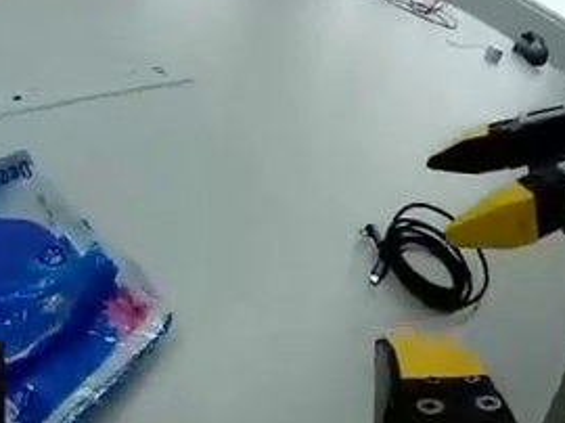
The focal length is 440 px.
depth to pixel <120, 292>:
276 mm.
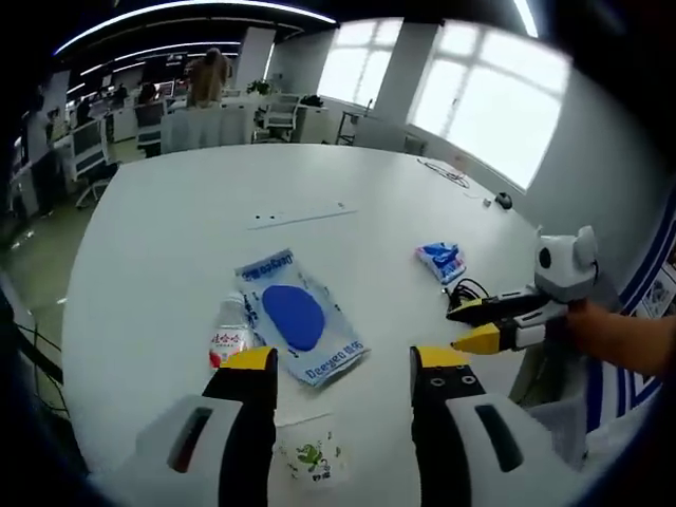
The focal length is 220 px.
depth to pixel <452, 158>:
2221 mm.
